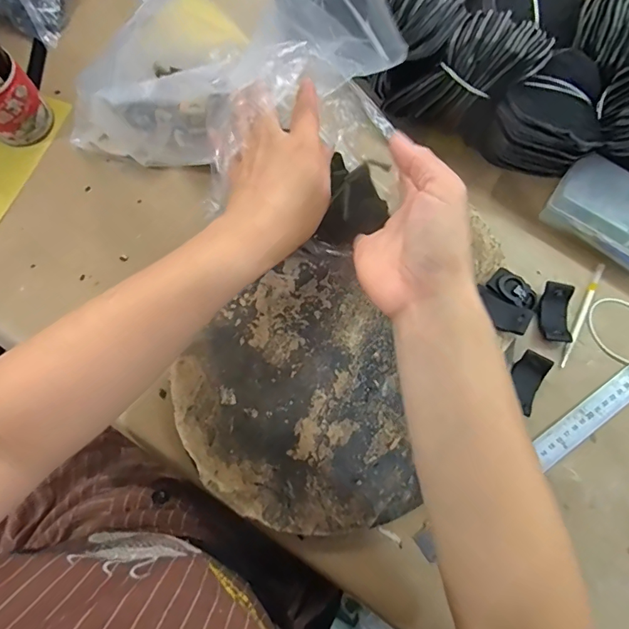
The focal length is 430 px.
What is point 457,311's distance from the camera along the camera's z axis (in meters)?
0.232

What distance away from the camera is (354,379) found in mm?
385

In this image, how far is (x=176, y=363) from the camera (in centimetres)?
38.4

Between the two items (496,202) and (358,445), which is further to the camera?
(496,202)

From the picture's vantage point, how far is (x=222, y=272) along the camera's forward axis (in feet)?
0.935

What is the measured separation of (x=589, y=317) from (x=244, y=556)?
0.405 metres

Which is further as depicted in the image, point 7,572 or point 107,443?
point 107,443

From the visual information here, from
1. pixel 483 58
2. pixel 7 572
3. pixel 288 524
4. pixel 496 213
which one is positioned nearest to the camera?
pixel 7 572

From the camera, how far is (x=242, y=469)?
0.360 metres

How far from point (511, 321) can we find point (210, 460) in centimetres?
29.1

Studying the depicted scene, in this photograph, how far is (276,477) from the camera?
359 mm

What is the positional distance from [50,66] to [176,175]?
0.214 meters

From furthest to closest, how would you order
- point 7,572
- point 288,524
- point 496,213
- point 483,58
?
point 496,213 → point 483,58 → point 288,524 → point 7,572

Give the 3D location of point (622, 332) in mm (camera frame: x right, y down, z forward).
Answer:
(296, 17, 415)

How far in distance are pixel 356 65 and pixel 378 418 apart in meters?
0.287

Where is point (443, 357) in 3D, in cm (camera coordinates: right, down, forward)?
(7.1, 2.4, 23.8)

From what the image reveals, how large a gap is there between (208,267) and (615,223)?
1.222ft

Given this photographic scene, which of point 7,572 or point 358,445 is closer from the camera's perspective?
point 7,572

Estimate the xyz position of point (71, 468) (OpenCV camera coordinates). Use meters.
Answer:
(-0.248, 0.157, 0.440)

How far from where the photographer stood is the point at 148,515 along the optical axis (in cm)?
37.1

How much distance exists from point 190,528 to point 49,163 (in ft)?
1.283

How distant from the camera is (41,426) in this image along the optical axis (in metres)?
0.258

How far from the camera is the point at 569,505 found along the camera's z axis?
36.6cm
